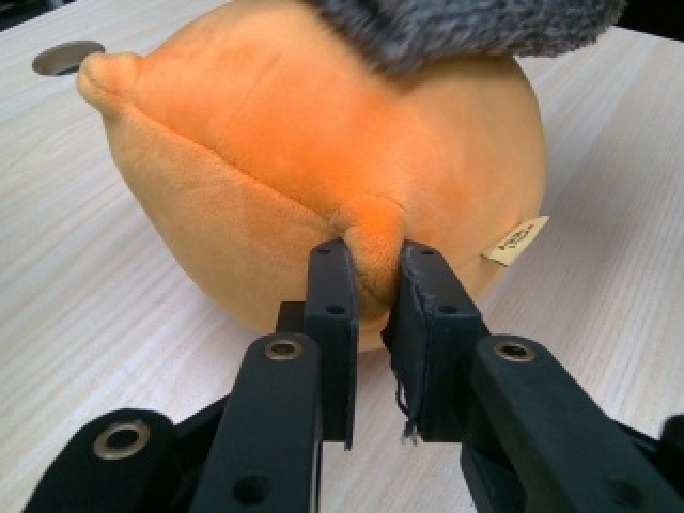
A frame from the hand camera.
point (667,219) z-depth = 21.4 centimetres
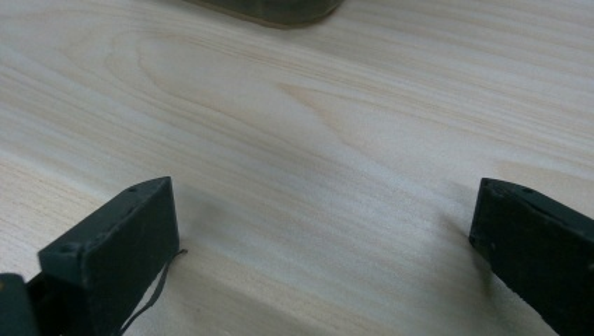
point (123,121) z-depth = 11.9 centimetres
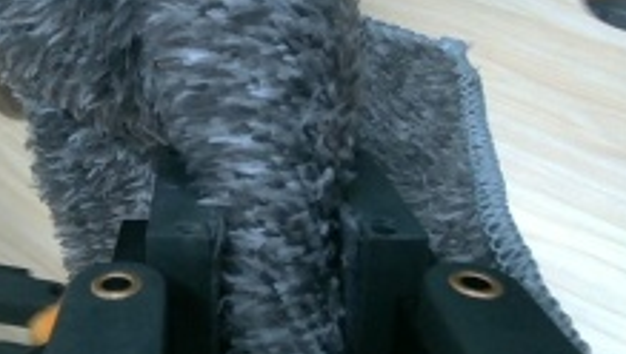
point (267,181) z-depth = 8.1 centimetres
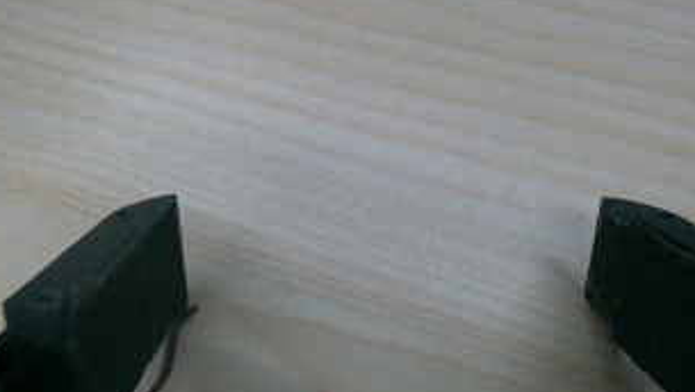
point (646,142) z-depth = 11.9 centimetres
